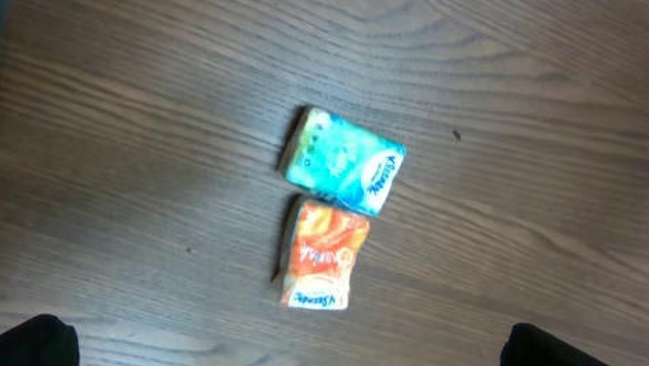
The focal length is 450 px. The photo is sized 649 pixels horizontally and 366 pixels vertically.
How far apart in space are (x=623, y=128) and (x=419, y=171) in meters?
0.186

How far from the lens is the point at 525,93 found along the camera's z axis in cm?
36.5

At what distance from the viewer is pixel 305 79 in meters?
0.315

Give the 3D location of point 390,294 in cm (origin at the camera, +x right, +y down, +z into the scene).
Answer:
(5.2, 8.9, 36.6)

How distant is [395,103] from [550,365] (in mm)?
269

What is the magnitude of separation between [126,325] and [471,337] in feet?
0.925

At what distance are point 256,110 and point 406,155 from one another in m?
0.118

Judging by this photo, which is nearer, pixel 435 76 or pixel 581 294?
pixel 435 76

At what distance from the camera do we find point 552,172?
0.385 m

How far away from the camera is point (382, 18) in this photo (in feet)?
1.058

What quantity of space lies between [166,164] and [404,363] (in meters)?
0.254

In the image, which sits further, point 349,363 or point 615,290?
point 615,290

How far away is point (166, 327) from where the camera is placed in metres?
0.322

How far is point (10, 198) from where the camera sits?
0.911 feet

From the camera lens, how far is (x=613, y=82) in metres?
0.385

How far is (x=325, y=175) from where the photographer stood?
30.4 cm

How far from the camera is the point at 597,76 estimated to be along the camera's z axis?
0.379 meters

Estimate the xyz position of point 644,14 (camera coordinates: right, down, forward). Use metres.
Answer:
(0.255, -0.135, 0.380)

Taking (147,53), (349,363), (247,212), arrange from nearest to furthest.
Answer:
(147,53) < (247,212) < (349,363)

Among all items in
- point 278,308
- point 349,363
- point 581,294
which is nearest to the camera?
point 278,308

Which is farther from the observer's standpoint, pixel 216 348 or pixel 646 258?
pixel 646 258

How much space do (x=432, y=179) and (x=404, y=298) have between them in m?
0.099

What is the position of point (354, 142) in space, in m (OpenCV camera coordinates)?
(0.020, -0.027, 0.302)
